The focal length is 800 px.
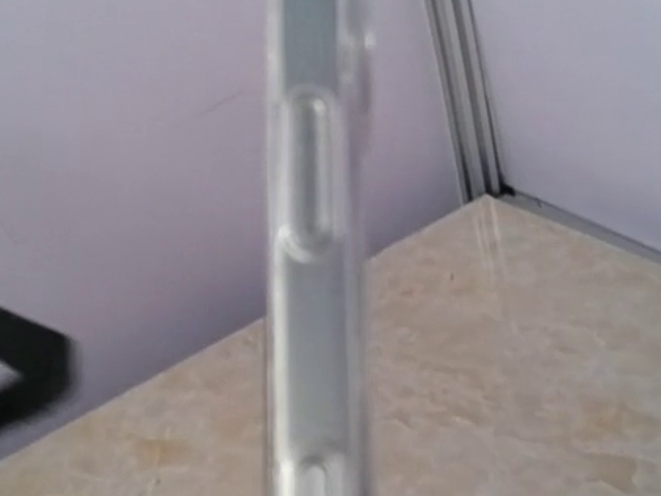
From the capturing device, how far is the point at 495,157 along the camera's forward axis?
2.664ft

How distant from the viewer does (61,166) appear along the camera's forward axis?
1.997 feet

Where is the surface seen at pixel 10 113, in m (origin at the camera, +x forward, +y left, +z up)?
(0.575, 0.242, 0.103)

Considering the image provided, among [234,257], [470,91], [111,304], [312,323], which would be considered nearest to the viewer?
[312,323]

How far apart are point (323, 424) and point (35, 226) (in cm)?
58.2

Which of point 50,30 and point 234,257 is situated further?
point 234,257

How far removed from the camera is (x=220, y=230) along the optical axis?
2.300 ft

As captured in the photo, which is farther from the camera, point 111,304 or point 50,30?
point 111,304

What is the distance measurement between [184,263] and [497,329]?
27.5cm

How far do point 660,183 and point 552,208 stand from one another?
0.470 feet

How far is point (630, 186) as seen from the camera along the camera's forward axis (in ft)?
2.187

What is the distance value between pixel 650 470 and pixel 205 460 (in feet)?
0.977

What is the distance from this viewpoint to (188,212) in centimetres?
68.0

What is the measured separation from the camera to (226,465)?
0.541 meters

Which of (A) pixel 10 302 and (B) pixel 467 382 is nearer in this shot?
(B) pixel 467 382

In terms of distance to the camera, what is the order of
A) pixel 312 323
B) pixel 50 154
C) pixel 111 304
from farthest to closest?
1. pixel 111 304
2. pixel 50 154
3. pixel 312 323

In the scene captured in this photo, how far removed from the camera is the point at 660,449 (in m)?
0.457

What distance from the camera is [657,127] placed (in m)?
0.610

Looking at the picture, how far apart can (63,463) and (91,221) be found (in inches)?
7.69

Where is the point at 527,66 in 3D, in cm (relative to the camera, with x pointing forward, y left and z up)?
(71.1, -17.9, 16.6)

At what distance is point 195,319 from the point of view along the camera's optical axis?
71.4 cm

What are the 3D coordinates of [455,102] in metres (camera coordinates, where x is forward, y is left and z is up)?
(0.781, -0.123, 0.144)

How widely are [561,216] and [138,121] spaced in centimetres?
39.8
